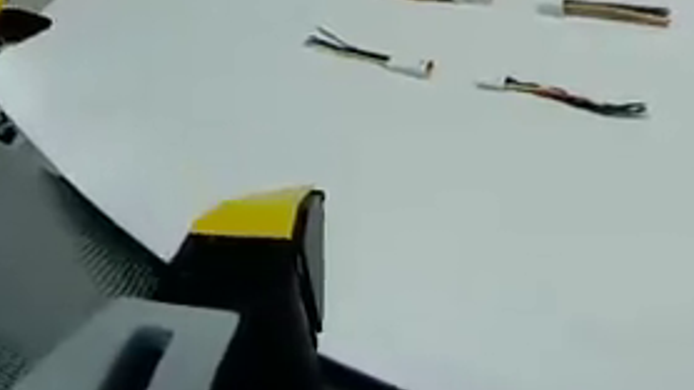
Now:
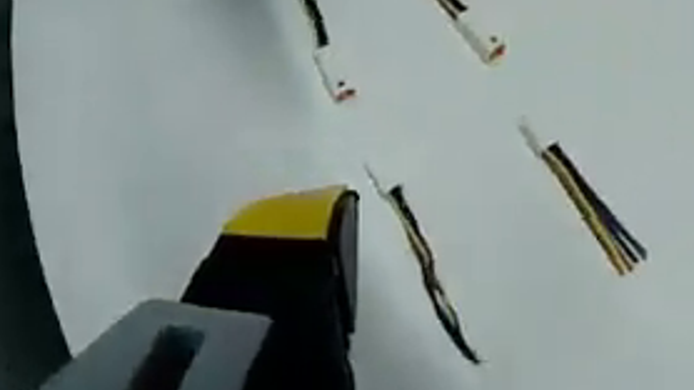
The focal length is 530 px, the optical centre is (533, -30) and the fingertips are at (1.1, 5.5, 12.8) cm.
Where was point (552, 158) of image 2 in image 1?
[575, 7]
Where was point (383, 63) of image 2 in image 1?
[435, 41]
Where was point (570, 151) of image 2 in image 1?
out of view
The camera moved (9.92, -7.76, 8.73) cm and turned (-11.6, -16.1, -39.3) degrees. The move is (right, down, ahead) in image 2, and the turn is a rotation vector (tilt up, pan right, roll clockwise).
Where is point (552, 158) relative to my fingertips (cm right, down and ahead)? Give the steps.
Same point in image 1: (575, 7)
Lens distortion: small
Corrected for the turn = (575, 7) rotated by (11.6, 16.1, 39.3) degrees = (722, -23)
Disparity in y = -23 - 158 = -181 px
Pixels from centre = -23 - (-30) = 7 px
Depth = (focal length * move down - pixels from centre * move ahead) / disparity = (530 * (-7.76) - 7 * 8.73) / (-181) = (-4112.8 - 61.11) / (-181) = -4173.91 / (-181) = 23.1 cm
Right of the camera ≈ 0.9 cm
Down from the camera ≈ 8.6 cm
From the fingertips = (right, down, depth) - fingertips = (0.9, 8.6, 23.1) - (1.1, 5.5, 12.8) = (-0.2, 3.1, 10.3) cm
If I closed now, would that point be between the fingertips? no
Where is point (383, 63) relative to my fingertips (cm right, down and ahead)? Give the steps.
Same point in image 1: (435, 41)
Lens distortion: small
Corrected for the turn = (435, 41) rotated by (11.6, 16.1, 39.3) degrees = (587, -87)
Disparity in x = 587 - 383 = 204 px
Pixels from centre = 587 - 533 = 54 px
Depth = (focal length * move right - pixels from centre * move ahead) / disparity = (530 * 9.92 - 54 * 8.73) / 204 = (5257.6 - 471.42) / 204 = 4786.18 / 204 = 23.5 cm
Right of the camera ≈ -6.9 cm
Down from the camera ≈ 4.3 cm
From the fingertips = (right, down, depth) - fingertips = (-6.9, 4.3, 23.5) - (1.1, 5.5, 12.8) = (-8.0, -1.2, 10.7) cm
If I closed now, would that point be between the fingertips? no
